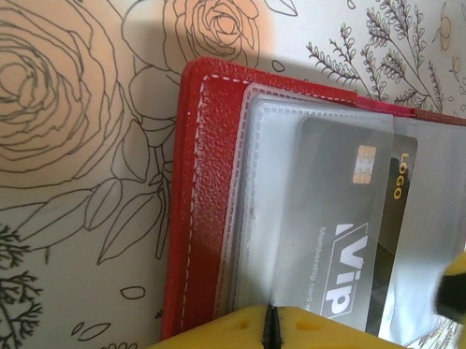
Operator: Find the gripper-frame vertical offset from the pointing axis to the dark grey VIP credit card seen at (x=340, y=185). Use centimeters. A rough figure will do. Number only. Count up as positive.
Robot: 3
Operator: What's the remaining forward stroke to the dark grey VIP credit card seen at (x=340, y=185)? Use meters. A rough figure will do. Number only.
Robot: 0.02
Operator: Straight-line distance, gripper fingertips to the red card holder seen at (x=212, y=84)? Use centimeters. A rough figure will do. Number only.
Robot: 6
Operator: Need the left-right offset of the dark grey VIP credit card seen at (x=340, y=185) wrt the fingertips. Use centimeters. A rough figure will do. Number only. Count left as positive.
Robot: -2
